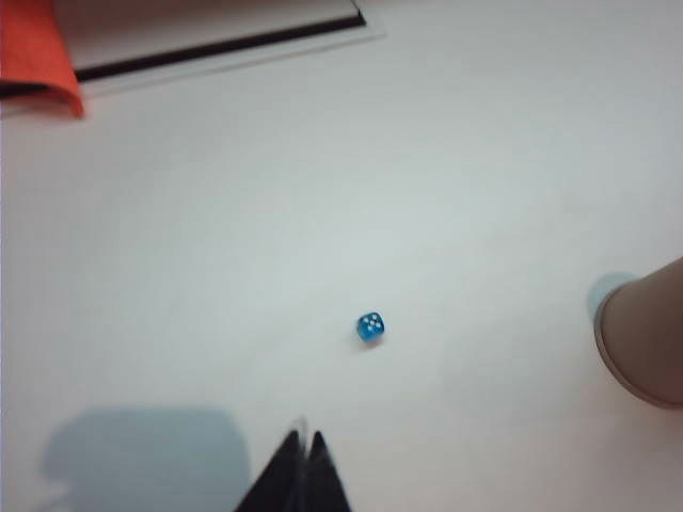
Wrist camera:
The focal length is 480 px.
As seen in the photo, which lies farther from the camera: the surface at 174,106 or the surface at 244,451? the surface at 174,106
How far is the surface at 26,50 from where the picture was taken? 30.8 cm
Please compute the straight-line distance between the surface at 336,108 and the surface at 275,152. 5.8 cm
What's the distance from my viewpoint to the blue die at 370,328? 25.6 cm
